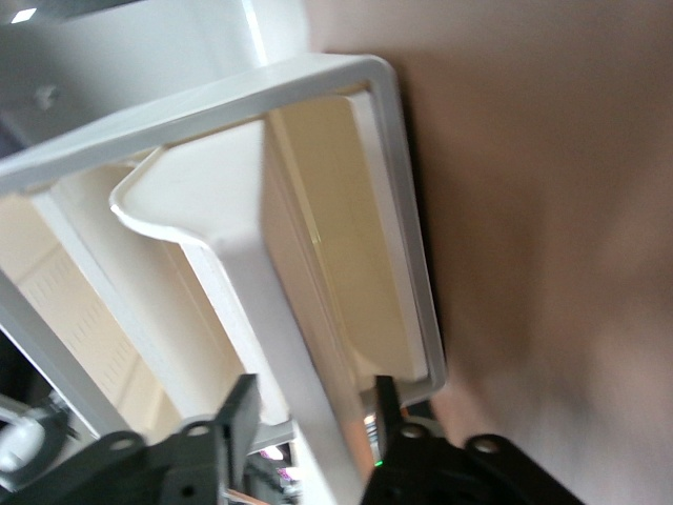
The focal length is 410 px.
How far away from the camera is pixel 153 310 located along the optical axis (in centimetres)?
30.4

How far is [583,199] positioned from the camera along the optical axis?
0.373ft

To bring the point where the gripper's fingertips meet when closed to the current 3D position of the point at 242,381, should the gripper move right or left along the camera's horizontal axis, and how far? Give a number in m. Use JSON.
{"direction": "left", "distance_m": 0.026}

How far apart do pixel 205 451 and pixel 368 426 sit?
242mm

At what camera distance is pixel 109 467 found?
0.098 metres

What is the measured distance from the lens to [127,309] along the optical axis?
286mm

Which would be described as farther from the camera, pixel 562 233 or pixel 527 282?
pixel 527 282

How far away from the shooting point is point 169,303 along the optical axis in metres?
0.320

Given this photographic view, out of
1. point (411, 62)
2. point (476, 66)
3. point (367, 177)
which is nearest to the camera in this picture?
point (476, 66)

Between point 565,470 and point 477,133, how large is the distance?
14.8 centimetres

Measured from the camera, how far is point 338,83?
8.96 inches

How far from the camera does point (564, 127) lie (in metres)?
0.113

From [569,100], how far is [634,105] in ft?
0.070

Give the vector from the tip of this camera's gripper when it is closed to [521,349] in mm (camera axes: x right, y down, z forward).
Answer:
(92, -20, 20)

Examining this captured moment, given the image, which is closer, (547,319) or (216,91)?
(547,319)

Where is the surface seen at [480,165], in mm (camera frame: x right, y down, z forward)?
(59, -39, 172)

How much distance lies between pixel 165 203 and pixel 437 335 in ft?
0.814

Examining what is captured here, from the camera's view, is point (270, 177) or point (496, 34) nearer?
point (496, 34)

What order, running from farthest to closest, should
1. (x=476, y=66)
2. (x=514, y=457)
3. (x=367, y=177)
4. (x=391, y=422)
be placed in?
(x=367, y=177)
(x=476, y=66)
(x=391, y=422)
(x=514, y=457)

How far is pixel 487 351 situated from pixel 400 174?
11.9 cm

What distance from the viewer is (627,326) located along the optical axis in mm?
110

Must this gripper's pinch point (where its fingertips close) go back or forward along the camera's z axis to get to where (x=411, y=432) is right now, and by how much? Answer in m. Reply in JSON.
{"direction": "back", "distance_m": 0.048}

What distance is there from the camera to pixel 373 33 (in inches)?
10.65

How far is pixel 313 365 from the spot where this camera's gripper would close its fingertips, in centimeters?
3.9

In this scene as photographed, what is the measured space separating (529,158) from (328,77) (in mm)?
133

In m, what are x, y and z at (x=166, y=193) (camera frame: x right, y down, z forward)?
(-0.065, -0.024, 0.154)

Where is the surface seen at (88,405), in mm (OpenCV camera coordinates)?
(-180, 107, 290)
